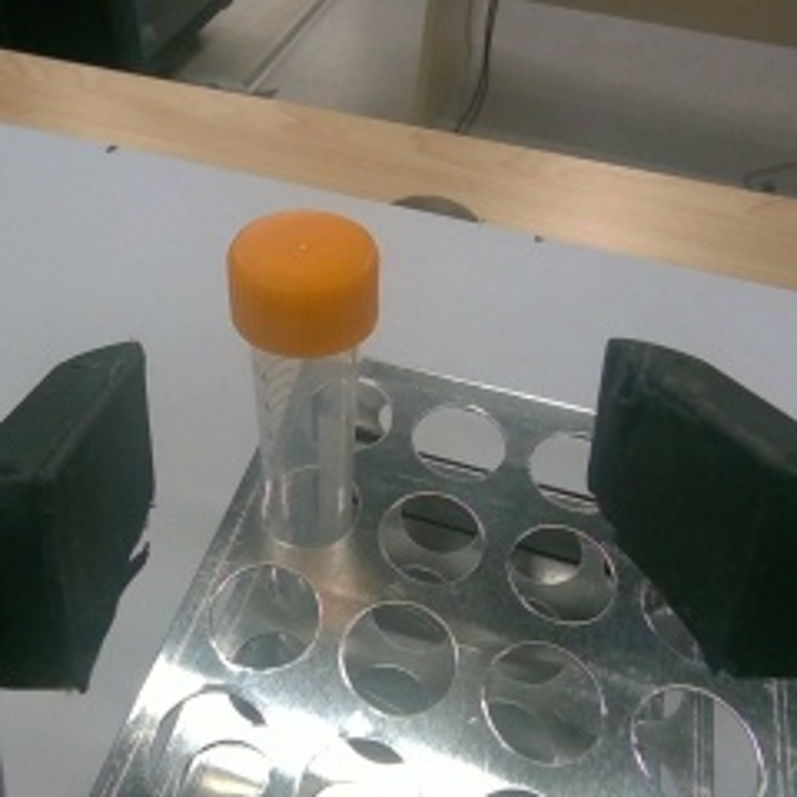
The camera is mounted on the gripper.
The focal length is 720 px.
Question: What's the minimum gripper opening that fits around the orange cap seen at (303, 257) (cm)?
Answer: 1.9 cm

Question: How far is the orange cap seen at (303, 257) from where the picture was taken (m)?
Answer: 0.095 m

